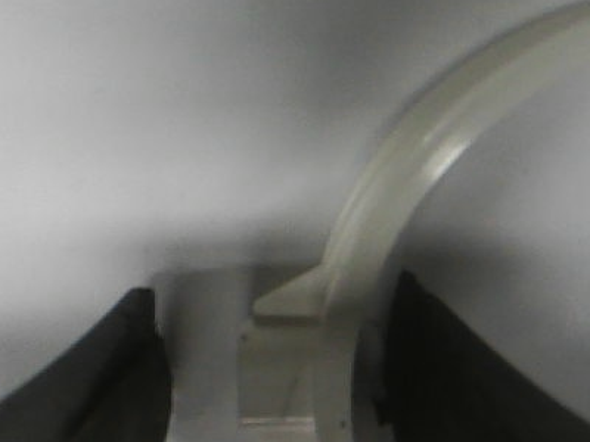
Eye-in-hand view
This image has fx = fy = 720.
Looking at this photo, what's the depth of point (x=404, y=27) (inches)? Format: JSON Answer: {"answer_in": 4.7}
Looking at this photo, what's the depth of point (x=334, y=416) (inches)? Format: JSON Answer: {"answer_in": 4.6}
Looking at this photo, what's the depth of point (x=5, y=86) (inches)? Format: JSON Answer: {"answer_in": 4.7}
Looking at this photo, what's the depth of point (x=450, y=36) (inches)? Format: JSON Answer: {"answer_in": 4.7}
